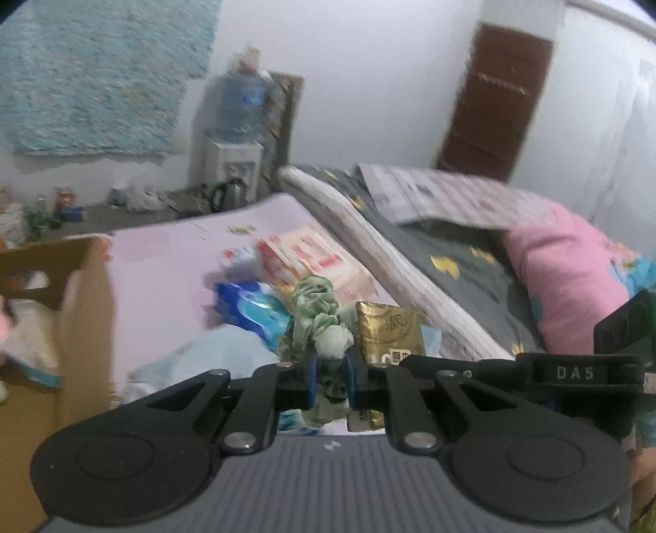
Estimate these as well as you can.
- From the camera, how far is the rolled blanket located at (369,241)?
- 21.7 inches
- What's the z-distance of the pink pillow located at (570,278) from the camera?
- 17.5 inches
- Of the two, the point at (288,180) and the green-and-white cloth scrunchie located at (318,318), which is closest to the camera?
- the green-and-white cloth scrunchie located at (318,318)
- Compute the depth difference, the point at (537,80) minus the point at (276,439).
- 63.7 inches
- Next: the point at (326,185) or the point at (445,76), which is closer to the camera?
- the point at (326,185)
